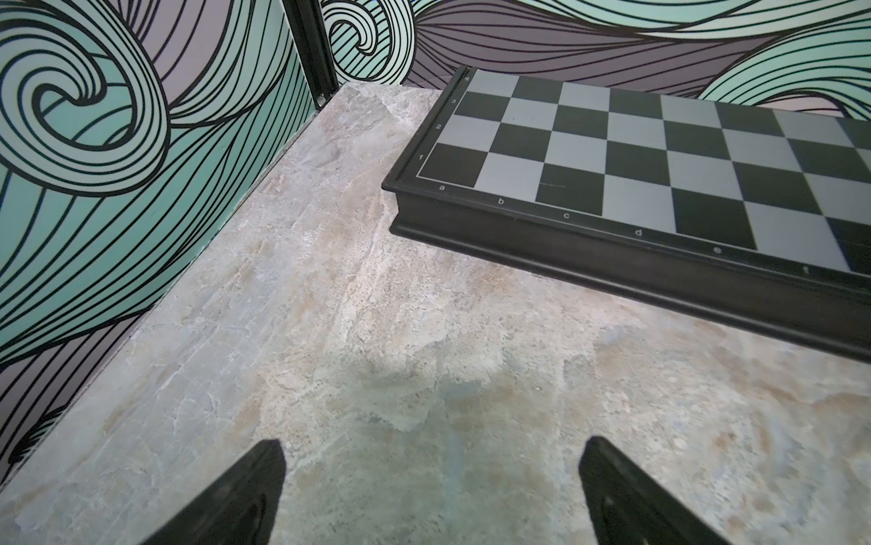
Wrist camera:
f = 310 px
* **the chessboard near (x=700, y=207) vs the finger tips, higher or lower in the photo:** higher
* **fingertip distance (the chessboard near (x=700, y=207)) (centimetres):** 21
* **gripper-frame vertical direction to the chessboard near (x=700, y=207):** up
